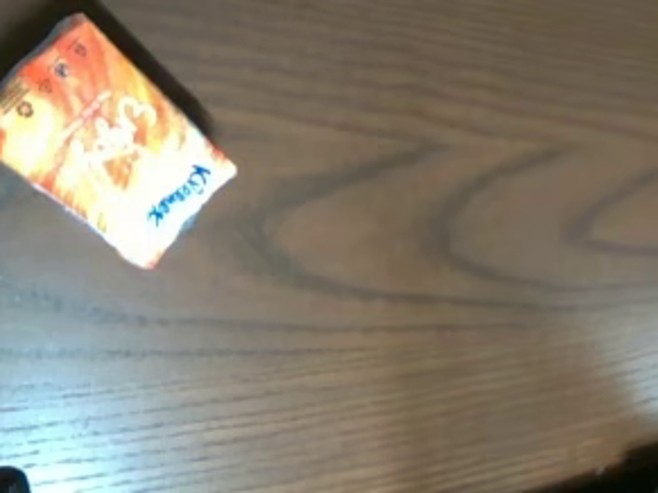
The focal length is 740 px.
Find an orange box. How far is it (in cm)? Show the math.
Pixel: (78, 123)
Endpoints: (18, 67), (179, 229)
Apparent size = √((179 − 18)² + (229 − 67)²) = 228 px
Physical size ≈ 7.2 cm
Depth = focal length × physical size ÷ apparent size = 740 × 7.2 ÷ 228 = 23.4 cm
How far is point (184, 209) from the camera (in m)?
0.26
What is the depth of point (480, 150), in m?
0.36
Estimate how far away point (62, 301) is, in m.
0.27
